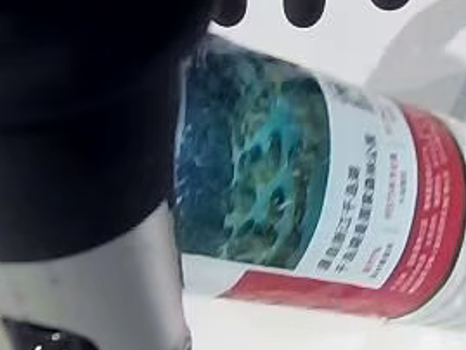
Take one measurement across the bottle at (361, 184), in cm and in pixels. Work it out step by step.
Real size ≈ 5.6 cm
Endpoints: (345, 311), (374, 95)
Size in pixels = √((374 − 345)² + (311 − 95)²) = 218 px
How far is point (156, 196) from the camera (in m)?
0.07
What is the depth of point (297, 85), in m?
0.12
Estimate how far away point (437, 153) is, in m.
0.14
